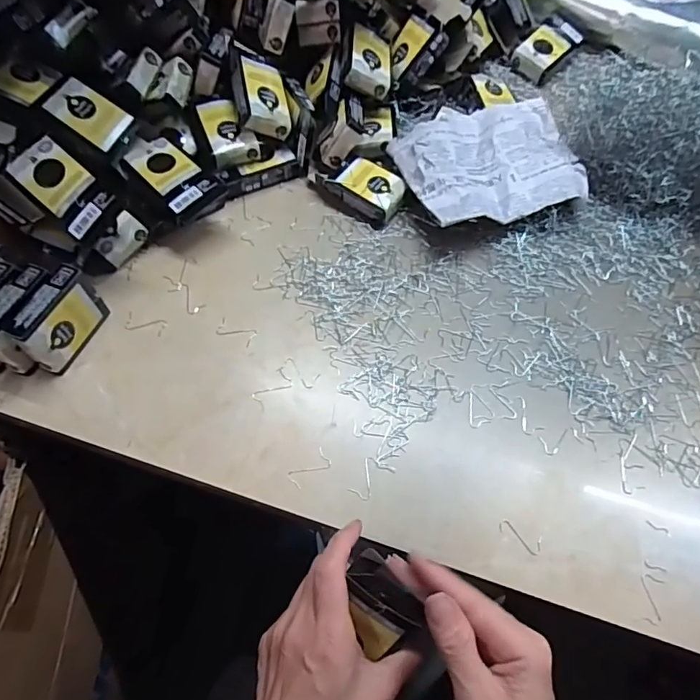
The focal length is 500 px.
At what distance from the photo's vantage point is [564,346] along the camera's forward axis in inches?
17.77

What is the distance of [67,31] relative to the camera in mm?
492

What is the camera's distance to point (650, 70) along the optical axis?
0.492 m

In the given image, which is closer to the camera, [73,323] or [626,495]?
[626,495]

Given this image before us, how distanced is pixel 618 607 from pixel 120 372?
1.429 feet

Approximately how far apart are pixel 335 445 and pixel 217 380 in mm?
117

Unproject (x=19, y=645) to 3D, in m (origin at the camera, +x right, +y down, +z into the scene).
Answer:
(-0.284, 0.255, 0.415)

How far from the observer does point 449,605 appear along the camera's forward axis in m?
0.256

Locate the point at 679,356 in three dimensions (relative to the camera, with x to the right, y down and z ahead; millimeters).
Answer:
(305, 7, 449)

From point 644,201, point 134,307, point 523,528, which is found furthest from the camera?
point 644,201

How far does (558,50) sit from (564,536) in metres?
0.596

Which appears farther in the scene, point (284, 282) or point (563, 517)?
point (284, 282)

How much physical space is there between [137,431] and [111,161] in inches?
10.65

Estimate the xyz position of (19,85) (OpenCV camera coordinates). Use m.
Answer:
(-0.300, -0.238, 0.499)

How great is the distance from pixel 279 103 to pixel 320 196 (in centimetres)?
9.5

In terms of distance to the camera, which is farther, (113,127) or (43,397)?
(113,127)

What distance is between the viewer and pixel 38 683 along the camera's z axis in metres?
0.442

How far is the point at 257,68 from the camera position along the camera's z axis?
1.738ft

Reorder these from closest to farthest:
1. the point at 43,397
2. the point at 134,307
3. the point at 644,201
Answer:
the point at 43,397, the point at 134,307, the point at 644,201

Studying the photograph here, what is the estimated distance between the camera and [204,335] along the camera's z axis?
1.489ft

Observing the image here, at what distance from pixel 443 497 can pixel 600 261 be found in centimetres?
30.3

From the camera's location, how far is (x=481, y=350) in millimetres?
450

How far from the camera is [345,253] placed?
50.4cm
